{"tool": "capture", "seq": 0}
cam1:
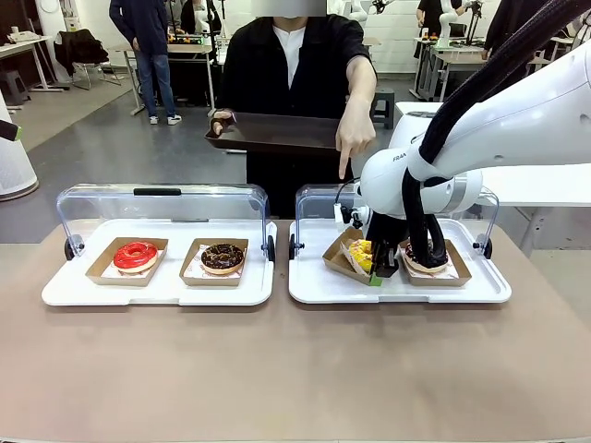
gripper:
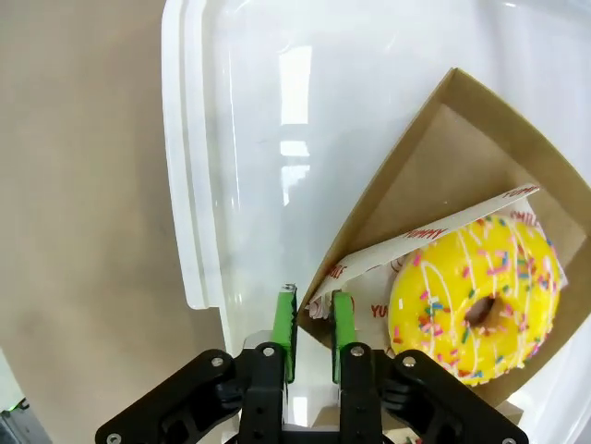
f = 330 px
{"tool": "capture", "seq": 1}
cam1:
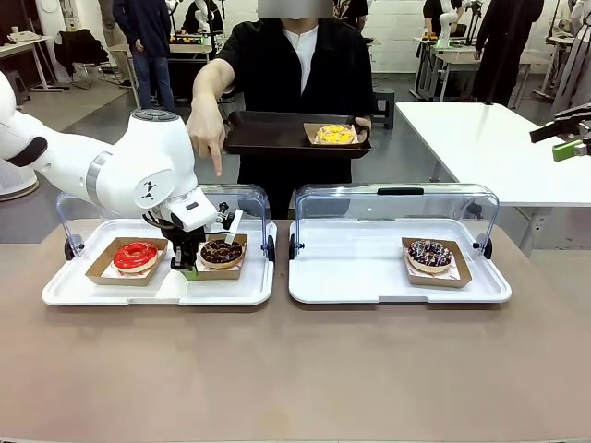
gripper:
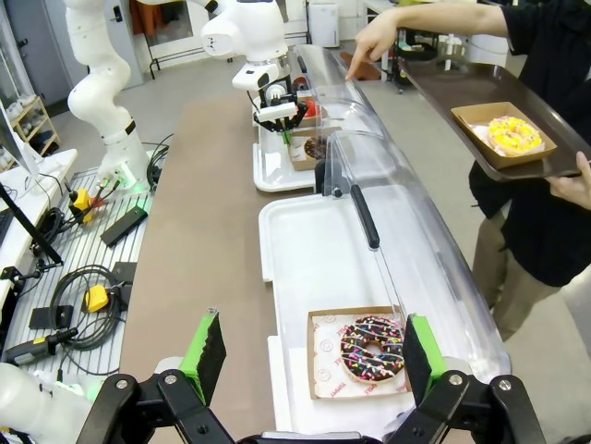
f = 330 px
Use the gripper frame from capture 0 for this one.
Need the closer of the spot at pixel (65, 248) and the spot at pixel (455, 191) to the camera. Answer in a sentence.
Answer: Of the spot at pixel (65, 248) and the spot at pixel (455, 191), nearest the camera position is the spot at pixel (455, 191).
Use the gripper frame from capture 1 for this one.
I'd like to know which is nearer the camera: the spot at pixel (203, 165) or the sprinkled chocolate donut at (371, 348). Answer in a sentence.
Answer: Between the sprinkled chocolate donut at (371, 348) and the spot at pixel (203, 165), the nearer to the camera turns out to be the sprinkled chocolate donut at (371, 348).
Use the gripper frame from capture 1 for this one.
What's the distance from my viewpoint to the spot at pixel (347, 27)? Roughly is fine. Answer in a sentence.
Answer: The distance from the camera to the spot at pixel (347, 27) is 3641 mm.
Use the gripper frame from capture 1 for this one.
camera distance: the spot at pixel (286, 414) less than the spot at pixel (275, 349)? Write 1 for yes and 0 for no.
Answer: 1
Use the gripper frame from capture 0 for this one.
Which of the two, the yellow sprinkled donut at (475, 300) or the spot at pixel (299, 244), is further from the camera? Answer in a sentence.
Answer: Of the pair the yellow sprinkled donut at (475, 300) and the spot at pixel (299, 244), the one farther out is the spot at pixel (299, 244).
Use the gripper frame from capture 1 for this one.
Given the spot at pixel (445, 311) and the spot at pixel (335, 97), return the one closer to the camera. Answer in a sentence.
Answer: Of the spot at pixel (445, 311) and the spot at pixel (335, 97), nearest the camera position is the spot at pixel (445, 311).
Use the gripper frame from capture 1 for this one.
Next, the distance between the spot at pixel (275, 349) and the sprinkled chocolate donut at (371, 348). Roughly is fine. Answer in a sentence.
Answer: The real-world distance between the spot at pixel (275, 349) and the sprinkled chocolate donut at (371, 348) is approximately 134 mm.
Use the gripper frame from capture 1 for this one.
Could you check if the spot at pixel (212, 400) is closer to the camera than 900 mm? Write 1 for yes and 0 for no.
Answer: 1
